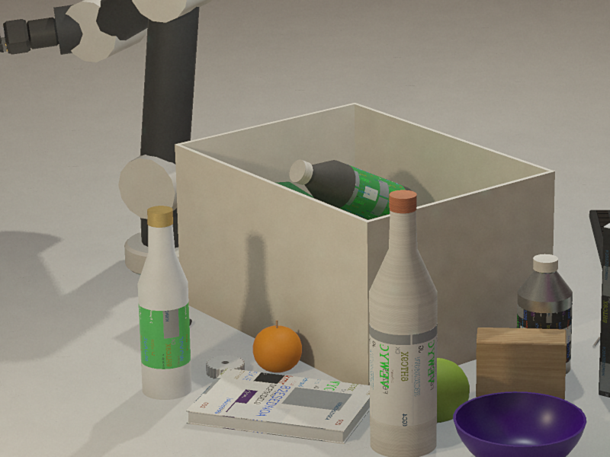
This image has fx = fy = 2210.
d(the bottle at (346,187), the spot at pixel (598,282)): 0.40 m.
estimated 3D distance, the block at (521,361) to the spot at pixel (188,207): 0.52 m.
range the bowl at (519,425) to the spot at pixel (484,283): 0.26 m.
